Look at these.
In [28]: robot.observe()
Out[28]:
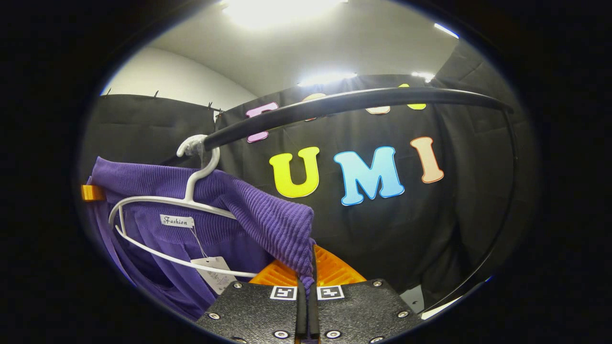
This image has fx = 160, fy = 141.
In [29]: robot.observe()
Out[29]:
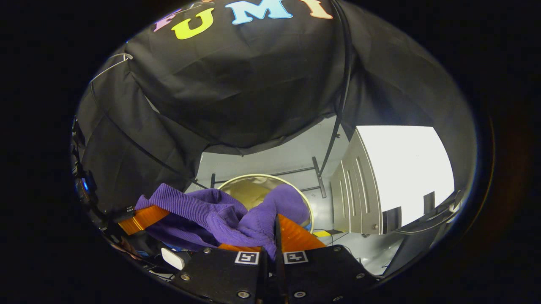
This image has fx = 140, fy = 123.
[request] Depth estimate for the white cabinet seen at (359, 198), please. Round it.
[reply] ~32 cm
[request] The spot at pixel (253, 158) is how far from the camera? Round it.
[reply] ~102 cm
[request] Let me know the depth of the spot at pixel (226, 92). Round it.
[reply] ~70 cm
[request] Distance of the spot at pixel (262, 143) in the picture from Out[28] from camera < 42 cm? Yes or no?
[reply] No
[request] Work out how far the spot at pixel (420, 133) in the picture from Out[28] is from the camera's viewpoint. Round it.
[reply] ~71 cm
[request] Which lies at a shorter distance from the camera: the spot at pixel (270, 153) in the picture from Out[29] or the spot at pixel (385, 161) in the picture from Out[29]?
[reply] The spot at pixel (385, 161) in the picture from Out[29]
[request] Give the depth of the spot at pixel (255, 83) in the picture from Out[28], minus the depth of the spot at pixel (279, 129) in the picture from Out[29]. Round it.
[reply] 128 cm
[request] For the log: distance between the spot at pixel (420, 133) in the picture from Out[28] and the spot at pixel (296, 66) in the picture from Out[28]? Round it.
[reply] ~242 cm
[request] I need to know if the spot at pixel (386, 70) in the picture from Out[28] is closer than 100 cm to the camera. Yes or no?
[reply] No
